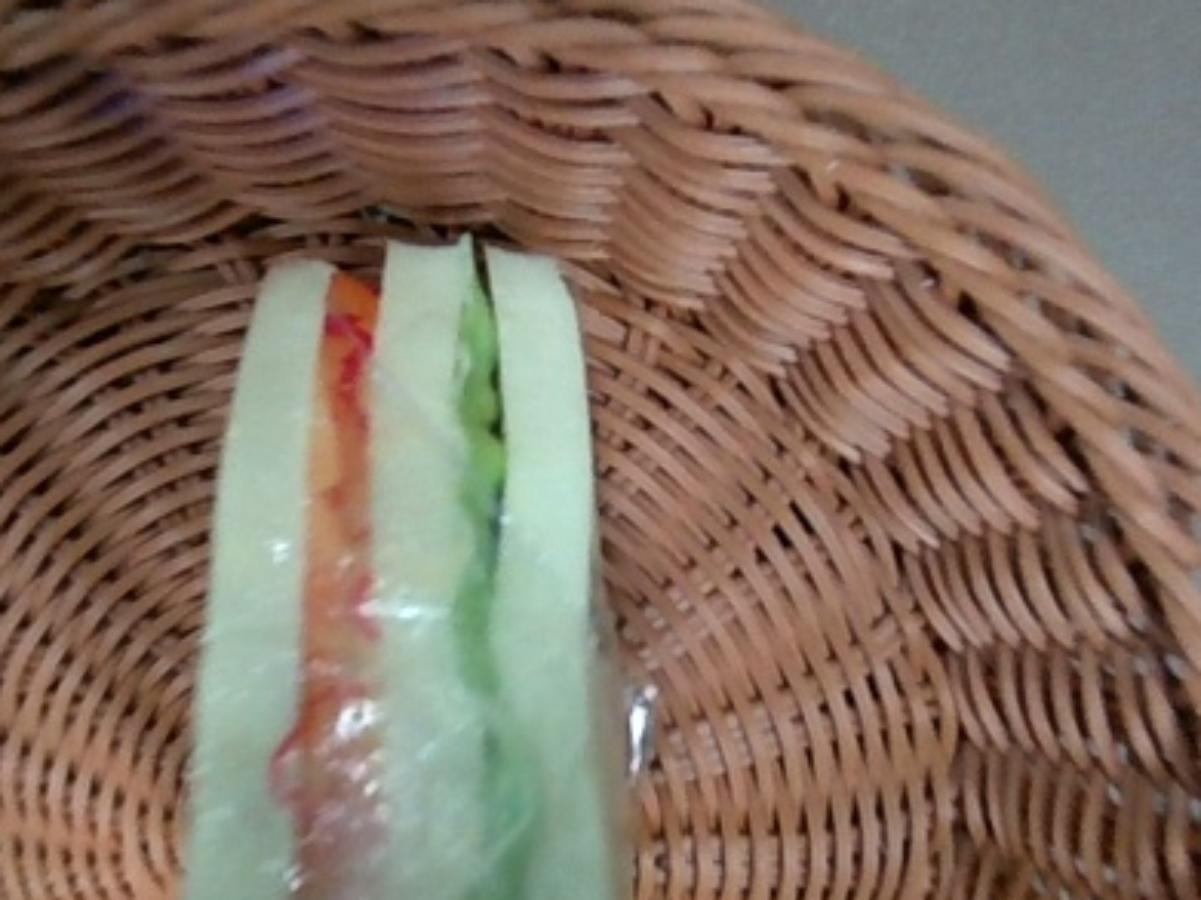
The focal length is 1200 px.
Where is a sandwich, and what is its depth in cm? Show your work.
Location: (394, 833)
Edges: (191, 752), (631, 792)
Apparent span = sqrt((631 - 191)**2 + (792 - 752)**2) = 442 px
Physical span ~ 5.7 cm
Depth = focal length * physical span / apparent span = 1200 * 5.7 / 442 = 15.5 cm
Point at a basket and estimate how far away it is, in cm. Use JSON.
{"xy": [932, 557], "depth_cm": 19.8}
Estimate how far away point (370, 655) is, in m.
0.151
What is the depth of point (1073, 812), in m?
0.195
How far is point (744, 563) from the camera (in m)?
0.208
